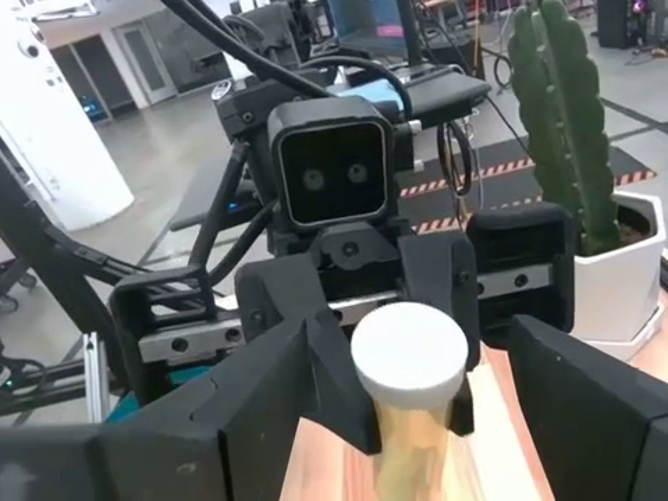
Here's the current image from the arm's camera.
**Find the depth of the plant pot located at <613, 272>. [mm]**
406 mm

**Tell me the distance from the viewpoint to the point at <66, 171>. [mm]**
3794 mm

**Quick one: the point at <227, 386> nearer the lens than the point at <150, 292>? Reply YES or NO.**
YES

**Does the camera see the point at <262, 370> from a shorter distance than the point at <370, 402>? Reply YES or NO.**
YES

**Using depth, how far is the point at <370, 402> from the plant pot located at <613, 272>, in mm?**
388 mm

